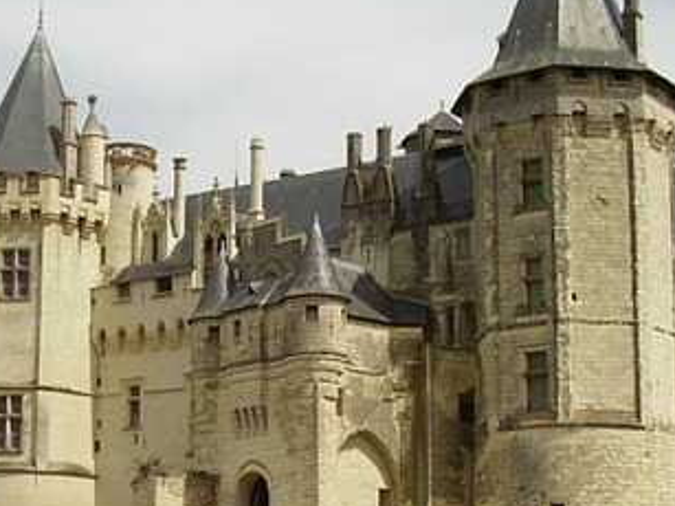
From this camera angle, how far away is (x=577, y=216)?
1852 inches

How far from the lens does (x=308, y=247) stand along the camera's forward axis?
49.1 metres

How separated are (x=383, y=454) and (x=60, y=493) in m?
10.7

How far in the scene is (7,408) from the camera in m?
55.0

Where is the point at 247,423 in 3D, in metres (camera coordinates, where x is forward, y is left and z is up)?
(49.25, 2.17, -4.10)

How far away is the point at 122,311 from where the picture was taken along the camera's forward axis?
5724 centimetres

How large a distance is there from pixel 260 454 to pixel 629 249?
9944 millimetres

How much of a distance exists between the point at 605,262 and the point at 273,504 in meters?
9.56

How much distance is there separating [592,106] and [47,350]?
1719 centimetres

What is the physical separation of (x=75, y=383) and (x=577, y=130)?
16914 mm

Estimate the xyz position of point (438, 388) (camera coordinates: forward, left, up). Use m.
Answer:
(49.43, -2.44, -3.26)

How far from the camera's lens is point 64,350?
56.3m

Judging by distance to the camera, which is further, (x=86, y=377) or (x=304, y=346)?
(x=86, y=377)

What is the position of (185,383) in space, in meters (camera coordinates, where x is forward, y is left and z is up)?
(55.37, 4.10, -3.54)

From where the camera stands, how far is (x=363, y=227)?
2101 inches

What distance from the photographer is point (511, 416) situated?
47.0 metres

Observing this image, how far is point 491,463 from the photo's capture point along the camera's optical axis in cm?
4720

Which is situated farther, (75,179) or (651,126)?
(75,179)

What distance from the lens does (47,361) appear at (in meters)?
55.6

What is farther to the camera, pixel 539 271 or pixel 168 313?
pixel 168 313

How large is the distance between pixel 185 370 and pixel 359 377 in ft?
27.5
